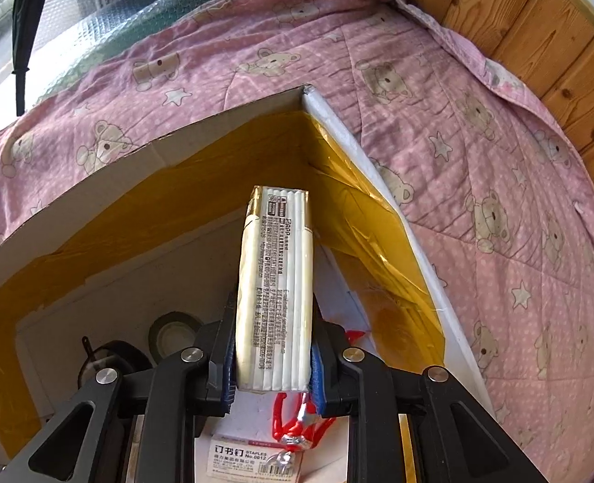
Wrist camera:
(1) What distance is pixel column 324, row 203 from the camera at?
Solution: ~16.2 cm
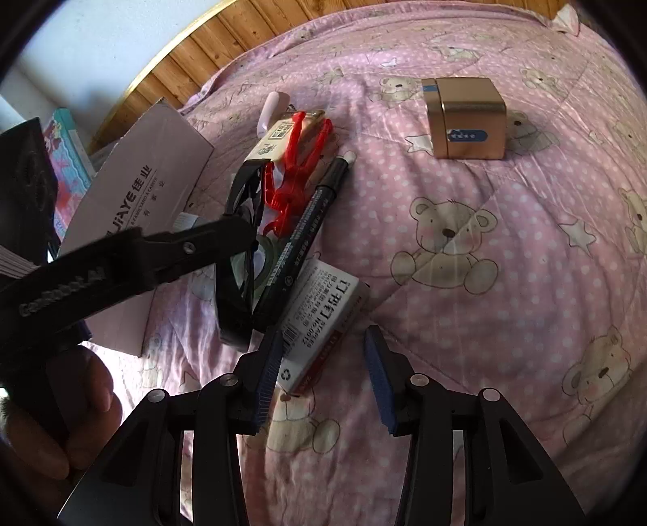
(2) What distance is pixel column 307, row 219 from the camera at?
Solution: ~15.1 cm
